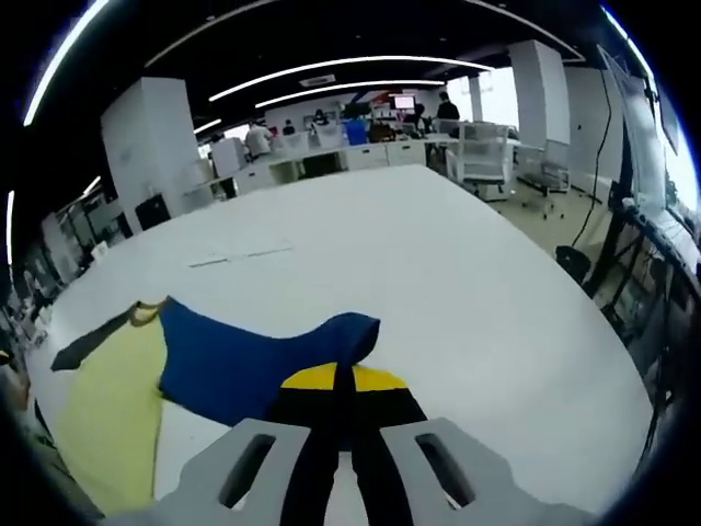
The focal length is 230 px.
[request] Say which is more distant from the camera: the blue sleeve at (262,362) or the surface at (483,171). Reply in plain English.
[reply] the surface at (483,171)
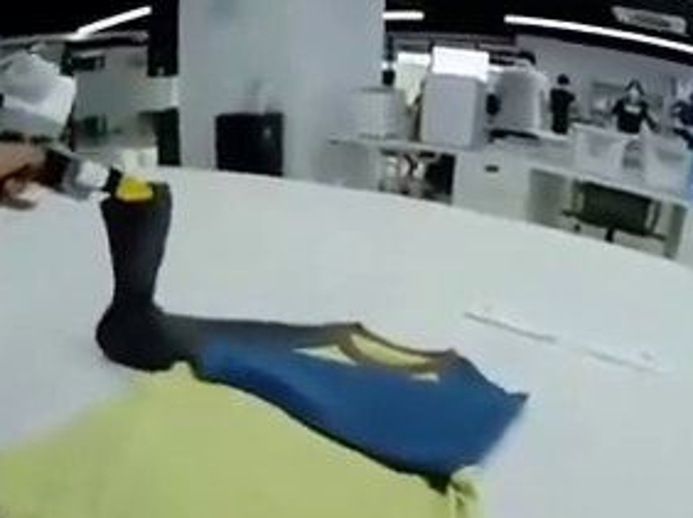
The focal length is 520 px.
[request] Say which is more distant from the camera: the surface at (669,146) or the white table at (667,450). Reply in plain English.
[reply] the surface at (669,146)
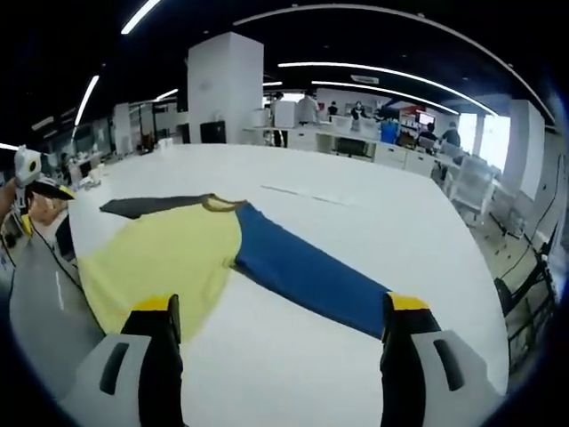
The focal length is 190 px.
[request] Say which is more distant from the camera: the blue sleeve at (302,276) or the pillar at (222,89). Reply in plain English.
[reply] the pillar
